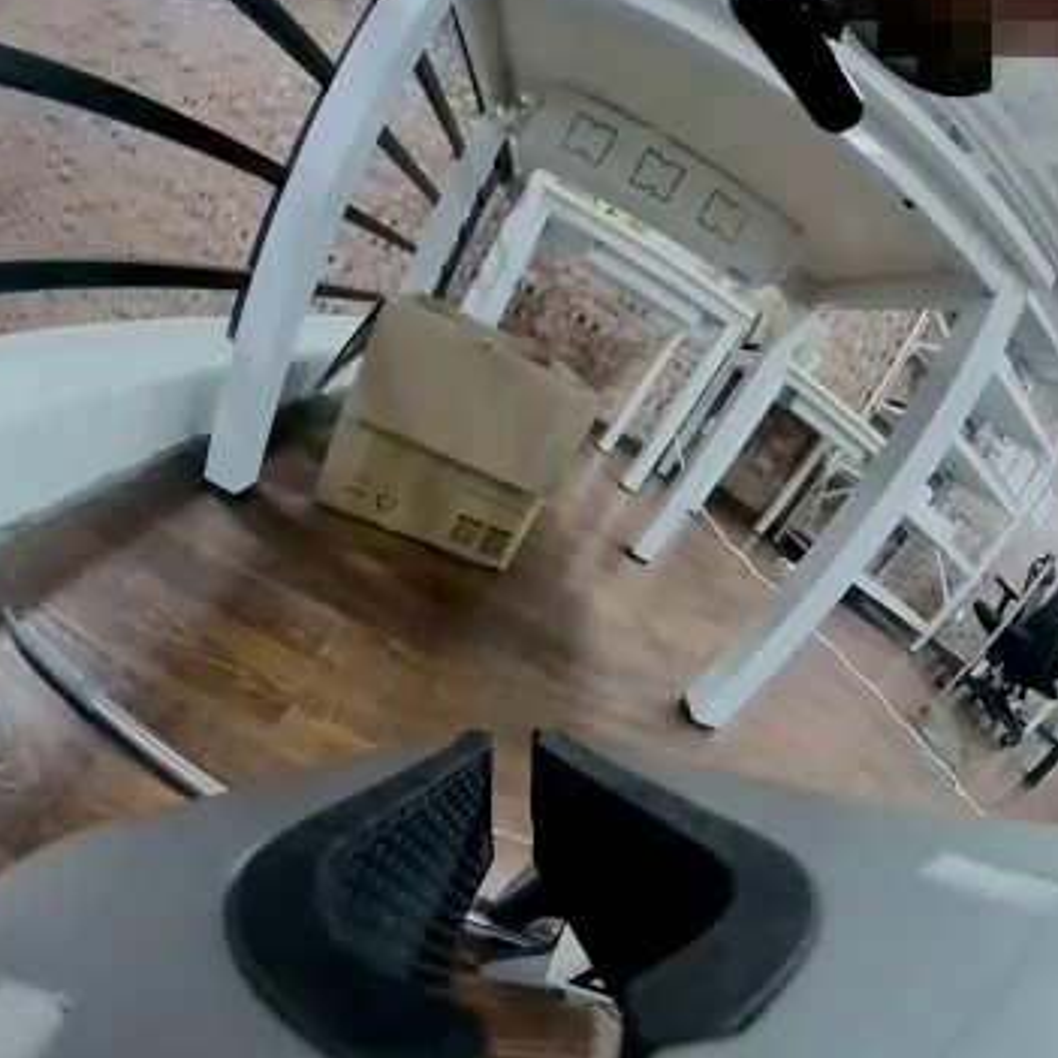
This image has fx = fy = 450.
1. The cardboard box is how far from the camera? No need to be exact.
549 millimeters
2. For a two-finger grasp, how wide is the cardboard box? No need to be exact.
281 millimeters
